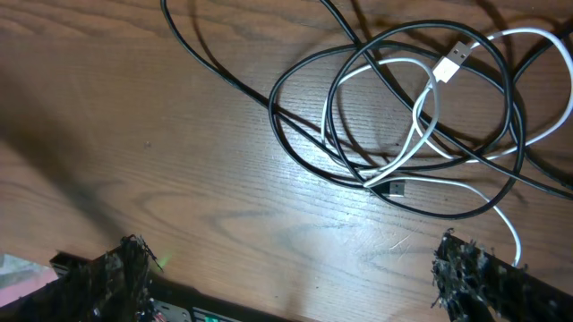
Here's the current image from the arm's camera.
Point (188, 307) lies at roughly 17.7 in from the camera.
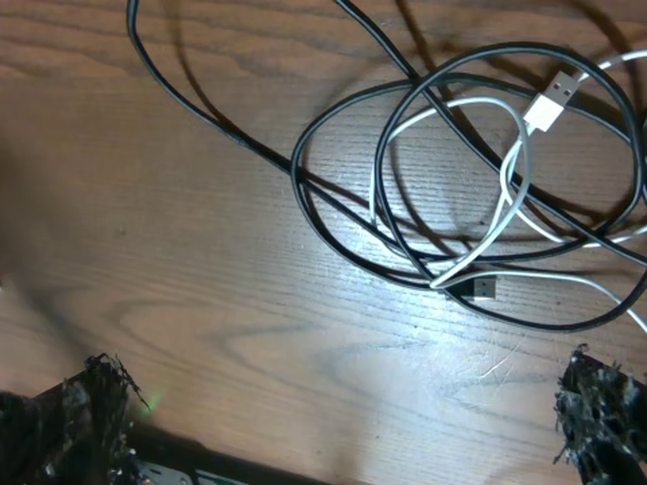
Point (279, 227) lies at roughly 11.9 in from the camera.
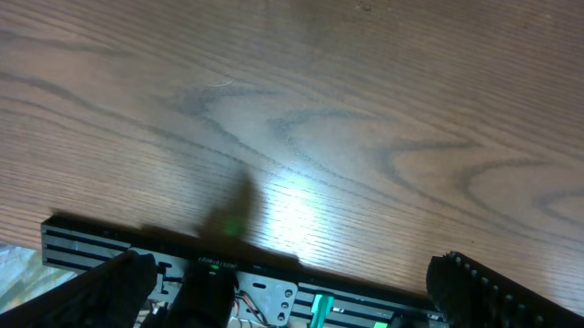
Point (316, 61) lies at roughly 11.4 in from the camera.
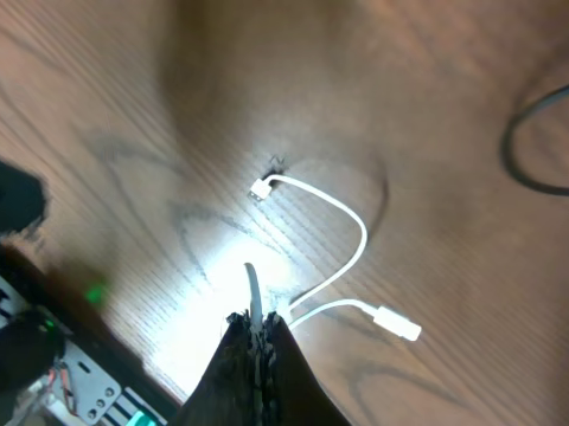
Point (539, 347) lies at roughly 12.3 in from the camera.
